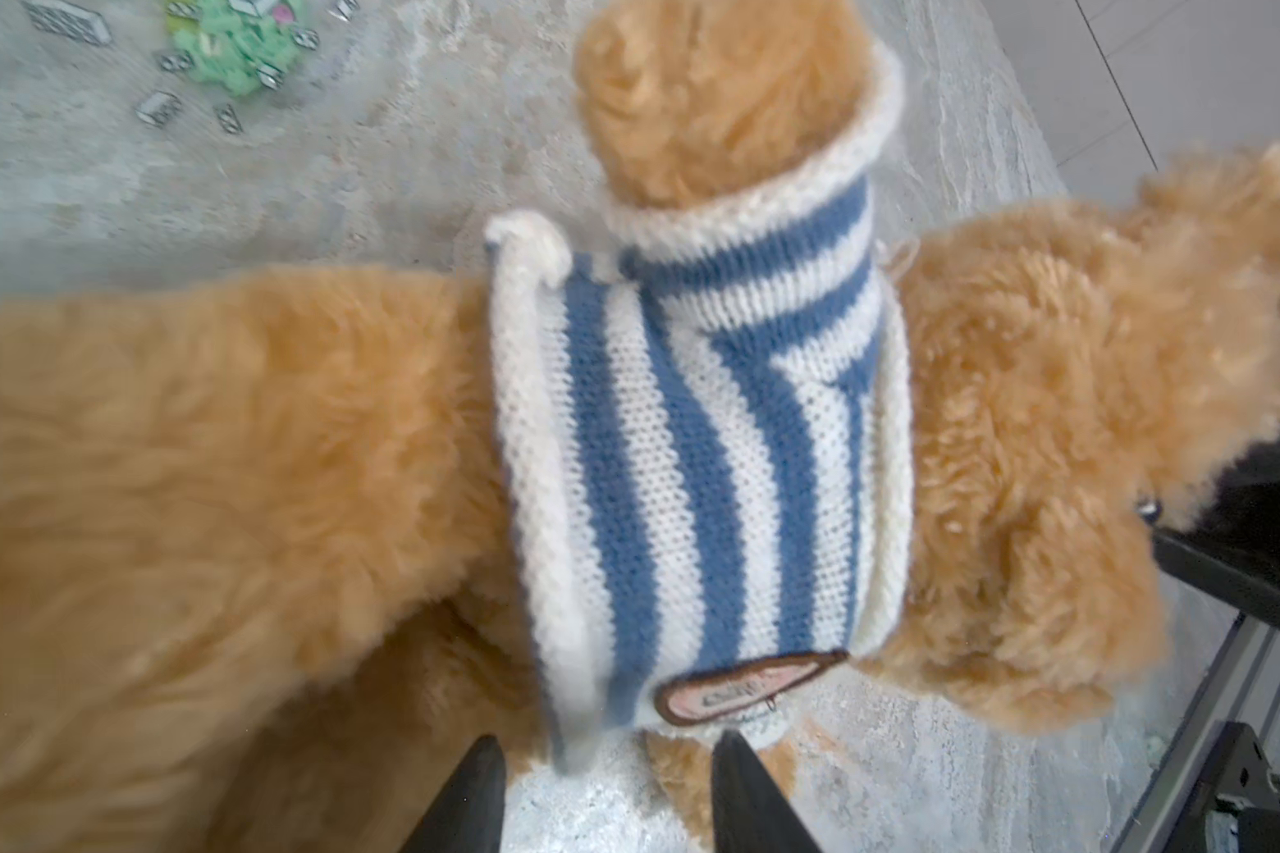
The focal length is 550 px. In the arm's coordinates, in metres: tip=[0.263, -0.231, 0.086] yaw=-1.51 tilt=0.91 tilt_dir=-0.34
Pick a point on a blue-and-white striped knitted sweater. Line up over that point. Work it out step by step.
Blue-and-white striped knitted sweater: pixel (701, 368)
Going straight down, the gripper lands at: (476, 724)
Error right in the image: about 0.005 m
Error up in the image: about 0.058 m
Image right, in the arm's axes = (cos(yaw), sin(yaw)) = (cos(-1.51), sin(-1.51)) = (0.061, -0.998)
Image up, in the arm's axes = (-sin(yaw), cos(yaw)) = (0.998, 0.061)
Move = error right * image right + error up * image up = 0.005 * (0.061, -0.998) + 0.058 * (0.998, 0.061) = (0.058, -0.001) m
Goal = tip + move = (0.263, -0.231) + (0.058, -0.001) = (0.321, -0.232) m
Distance to move = sqrt(0.058^2 + (-0.001)^2) = 0.058 m
Lined up already (within 0.02 m)? 0.058 >= 0.02, so no
